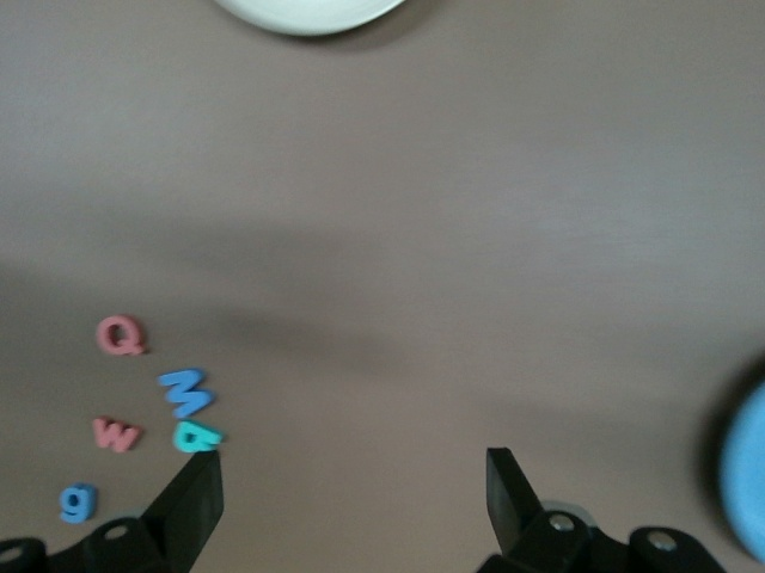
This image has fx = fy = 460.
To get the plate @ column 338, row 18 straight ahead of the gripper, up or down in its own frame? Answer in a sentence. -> For pointing at the plate @ column 338, row 18, the required vertical shift in the tool frame is up.
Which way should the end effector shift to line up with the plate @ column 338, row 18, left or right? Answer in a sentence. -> To line up with the plate @ column 338, row 18, the gripper must shift left.
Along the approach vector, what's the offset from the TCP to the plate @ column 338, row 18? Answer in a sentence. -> Projected onto the approach axis, the distance from the fingertips to the plate @ column 338, row 18 comes to 0.179 meters.
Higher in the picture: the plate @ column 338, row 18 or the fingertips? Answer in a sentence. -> The plate @ column 338, row 18 is higher in the picture.
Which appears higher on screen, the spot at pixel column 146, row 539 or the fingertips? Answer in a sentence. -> The fingertips are higher in the image.
